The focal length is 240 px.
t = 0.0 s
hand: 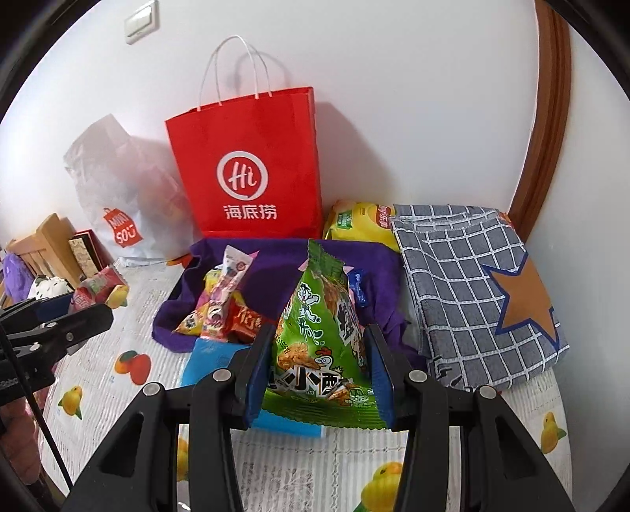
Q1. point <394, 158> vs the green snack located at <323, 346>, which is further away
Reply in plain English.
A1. Between point <394, 158> and the green snack located at <323, 346>, the more distant from the lens is point <394, 158>.

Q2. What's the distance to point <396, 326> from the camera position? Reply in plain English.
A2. Point <396, 326> sits 27.3 cm from the camera.

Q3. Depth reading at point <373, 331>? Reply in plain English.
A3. The distance between the lens and point <373, 331> is 10.6 cm.

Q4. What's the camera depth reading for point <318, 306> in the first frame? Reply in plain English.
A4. Point <318, 306> in the first frame is at a depth of 9.5 cm.

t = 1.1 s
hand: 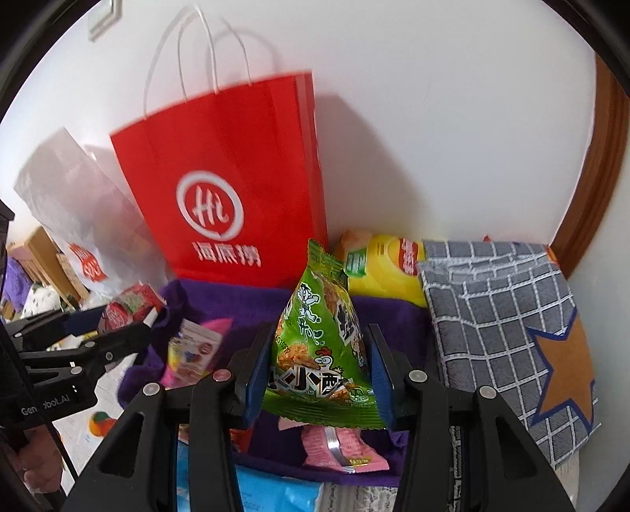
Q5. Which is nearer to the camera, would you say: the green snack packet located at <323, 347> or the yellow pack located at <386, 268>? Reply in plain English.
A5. For the green snack packet located at <323, 347> versus the yellow pack located at <386, 268>, closer to the camera is the green snack packet.

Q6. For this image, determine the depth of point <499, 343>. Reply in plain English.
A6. The range from the camera to point <499, 343> is 22.1 cm.

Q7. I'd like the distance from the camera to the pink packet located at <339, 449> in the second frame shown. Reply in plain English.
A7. Relative to the camera, the pink packet located at <339, 449> in the second frame shown sits at a depth of 15.4 cm.

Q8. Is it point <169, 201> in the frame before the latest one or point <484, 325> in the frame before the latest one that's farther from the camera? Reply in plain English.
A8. Between point <169, 201> in the frame before the latest one and point <484, 325> in the frame before the latest one, the greater distance from the camera belongs to point <169, 201> in the frame before the latest one.

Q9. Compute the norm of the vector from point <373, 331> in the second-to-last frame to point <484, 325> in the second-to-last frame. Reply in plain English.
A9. Measured point to point, point <373, 331> in the second-to-last frame and point <484, 325> in the second-to-last frame are 26.8 cm apart.

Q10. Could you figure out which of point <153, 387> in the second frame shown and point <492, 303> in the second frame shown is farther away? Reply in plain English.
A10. Comparing point <492, 303> in the second frame shown and point <153, 387> in the second frame shown, the more distant object is point <492, 303> in the second frame shown.

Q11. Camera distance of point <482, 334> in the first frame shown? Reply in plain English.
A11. The distance from the camera to point <482, 334> in the first frame shown comes out to 26.2 cm.

